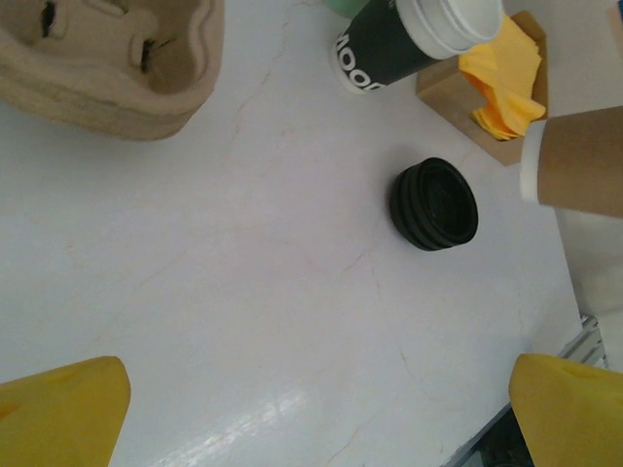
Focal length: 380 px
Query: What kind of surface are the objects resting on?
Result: The objects are resting on a smooth, pale surface with faint veins resembling marble.
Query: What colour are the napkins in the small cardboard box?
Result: The napkins are yellow-orange.
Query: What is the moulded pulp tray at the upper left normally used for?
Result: Carrying takeaway drinks
Query: How far are the point at 453,143 and the takeout coffee seen at 404,39 from each other? Tell me briefly.
Result: 208 millimeters
Query: the point at 453,143 vs the point at 94,427, which is further away
Tell me briefly.
Result: The point at 453,143.
Query: Which is at a greater distance from the camera, the point at 403,145 or the takeout coffee seen at 404,39? Tell me briefly.
Result: It's the point at 403,145.
Query: In this image, is the point at 468,104 over 230 millimeters away from the camera? (Y/N)
Result: Y
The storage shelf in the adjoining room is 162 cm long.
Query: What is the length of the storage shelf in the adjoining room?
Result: The storage shelf in the adjoining room is 162 cm long.
